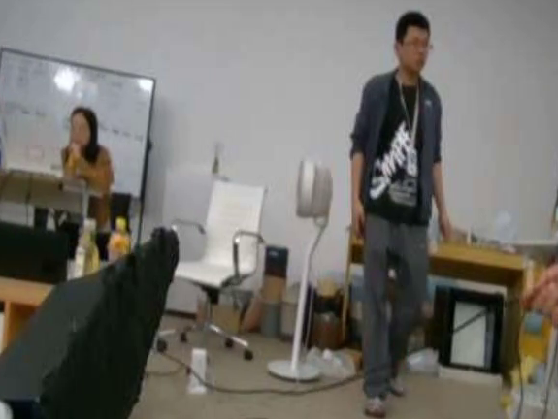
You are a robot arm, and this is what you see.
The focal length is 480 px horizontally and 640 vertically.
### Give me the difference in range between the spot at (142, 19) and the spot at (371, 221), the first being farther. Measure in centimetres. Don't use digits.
two hundred twenty-eight centimetres

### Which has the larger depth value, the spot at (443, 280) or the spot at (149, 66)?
the spot at (149, 66)

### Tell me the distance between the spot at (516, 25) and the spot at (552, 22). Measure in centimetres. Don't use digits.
thirty-six centimetres

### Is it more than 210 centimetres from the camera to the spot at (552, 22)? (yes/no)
yes

